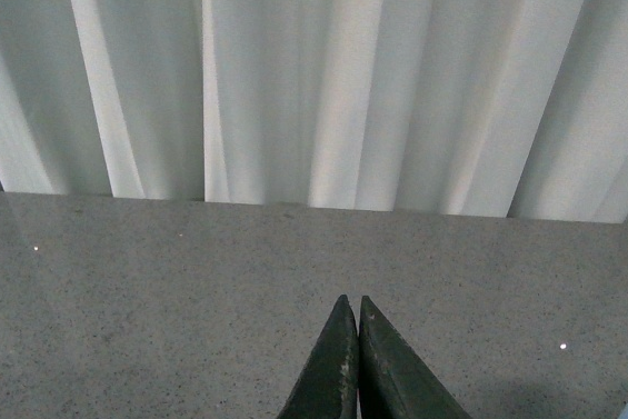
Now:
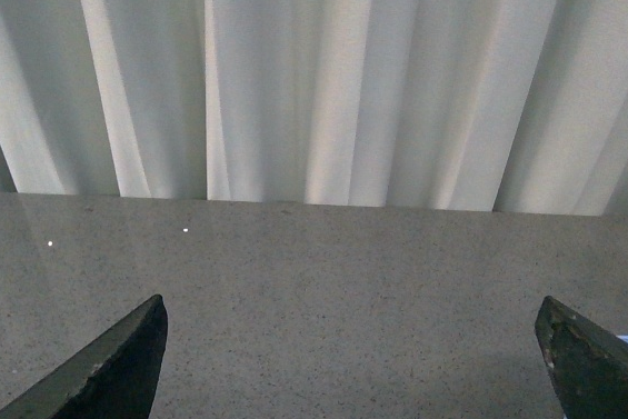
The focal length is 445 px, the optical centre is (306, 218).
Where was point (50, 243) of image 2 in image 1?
[36, 248]
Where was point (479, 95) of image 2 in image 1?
[498, 94]
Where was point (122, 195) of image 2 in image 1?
[115, 195]
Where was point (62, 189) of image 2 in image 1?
[51, 188]
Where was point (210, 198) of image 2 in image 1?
[208, 200]
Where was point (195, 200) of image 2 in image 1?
[191, 202]
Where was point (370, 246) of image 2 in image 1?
[378, 254]
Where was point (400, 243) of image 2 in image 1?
[410, 252]
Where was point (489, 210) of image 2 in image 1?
[504, 216]
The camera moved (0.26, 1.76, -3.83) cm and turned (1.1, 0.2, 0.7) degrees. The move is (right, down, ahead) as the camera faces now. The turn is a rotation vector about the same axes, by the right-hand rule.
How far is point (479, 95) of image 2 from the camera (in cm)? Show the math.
Match in image 1: (498, 94)
Lens distortion: small
Corrected for the turn = (498, 94) rotated by (-1.1, -0.2, -0.7) degrees = (494, 101)
Parallax in x = 494 - 479 = 15 px
Pixels from centre = 494 - 306 = 188 px
Depth = (focal length · move right - pixels from centre · move ahead) / parallax = (445 · 0.26 - 188 · (-3.83)) / 15 = (115.7 - (-720.04)) / 15 = 835.74 / 15 = 55.7 cm
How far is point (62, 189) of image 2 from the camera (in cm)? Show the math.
Match in image 1: (51, 188)
Lens distortion: small
Corrected for the turn = (51, 188) rotated by (-1.1, -0.2, -0.7) degrees = (49, 200)
Parallax in x = 49 - 62 = -13 px
Pixels from centre = 49 - 306 = -257 px
Depth = (focal length · move right - pixels from centre · move ahead) / parallax = (445 · 0.26 - (-257) · (-3.83)) / (-13) = (115.7 - 984.31) / (-13) = -868.61 / (-13) = 66.8 cm
